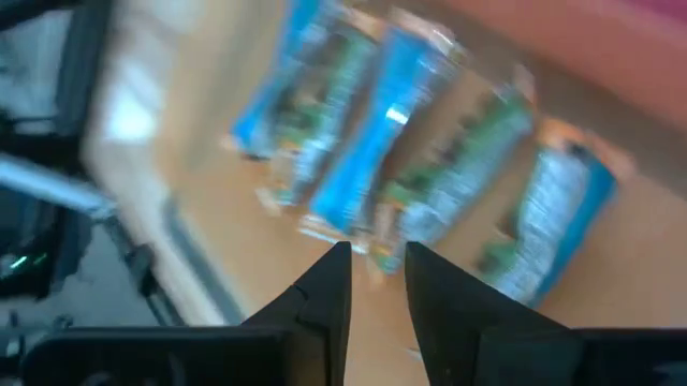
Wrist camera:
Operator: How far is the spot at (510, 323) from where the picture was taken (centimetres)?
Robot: Approx. 5.9 centimetres.
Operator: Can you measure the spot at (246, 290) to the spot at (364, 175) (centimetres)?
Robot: Approx. 15.9 centimetres.
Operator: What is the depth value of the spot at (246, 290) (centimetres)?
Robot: Approx. 28.3 centimetres.
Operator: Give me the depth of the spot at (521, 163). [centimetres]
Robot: Approx. 16.7 centimetres.
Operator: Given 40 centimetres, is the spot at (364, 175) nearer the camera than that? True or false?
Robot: True.
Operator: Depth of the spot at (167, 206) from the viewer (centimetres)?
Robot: Approx. 34.3 centimetres.
